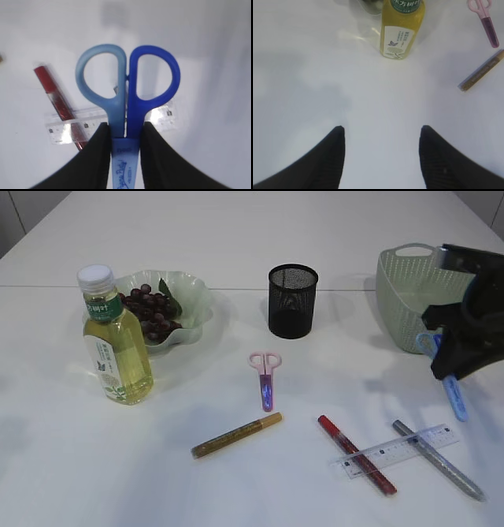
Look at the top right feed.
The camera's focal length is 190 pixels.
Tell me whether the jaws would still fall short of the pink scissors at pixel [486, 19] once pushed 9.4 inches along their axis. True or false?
true
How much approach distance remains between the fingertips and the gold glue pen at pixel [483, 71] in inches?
Something like 10.4 inches.
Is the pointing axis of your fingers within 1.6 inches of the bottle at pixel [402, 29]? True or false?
false
